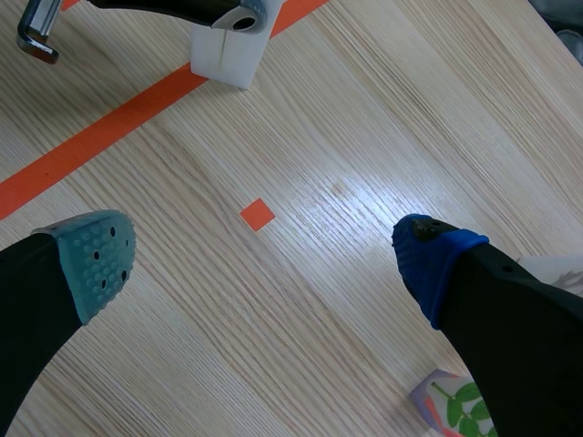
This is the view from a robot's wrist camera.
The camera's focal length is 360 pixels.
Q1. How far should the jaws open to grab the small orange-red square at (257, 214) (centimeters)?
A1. 2 centimeters

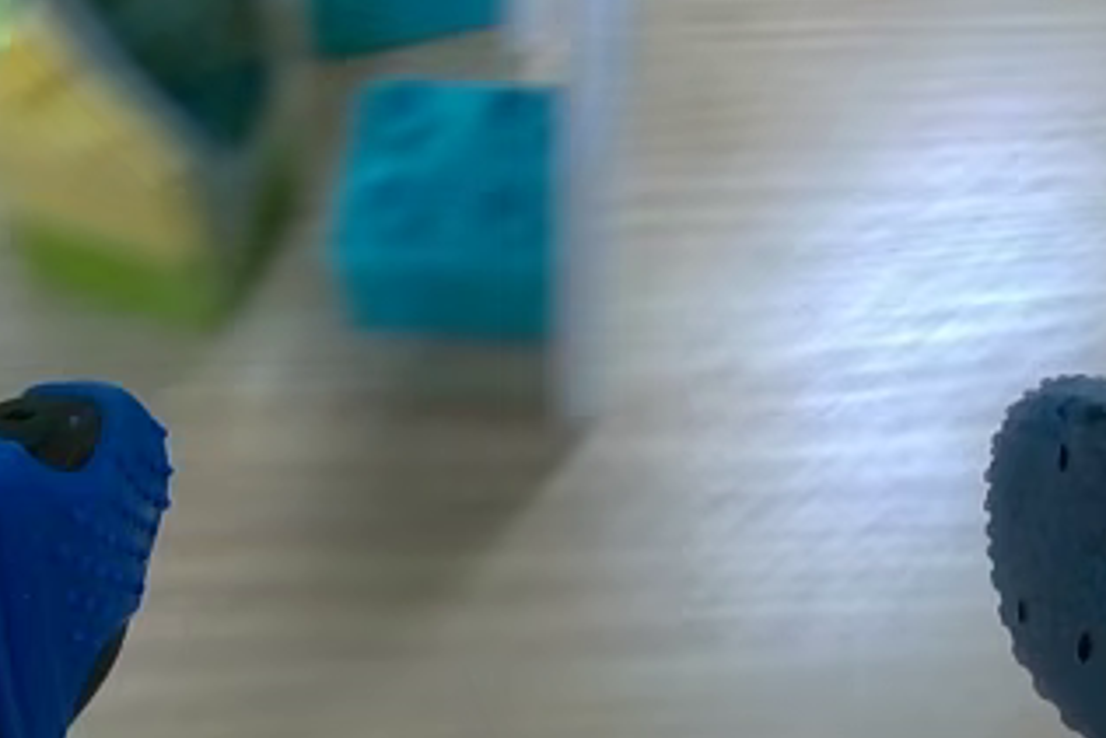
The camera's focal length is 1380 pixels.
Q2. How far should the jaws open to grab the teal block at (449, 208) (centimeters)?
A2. 3 centimeters

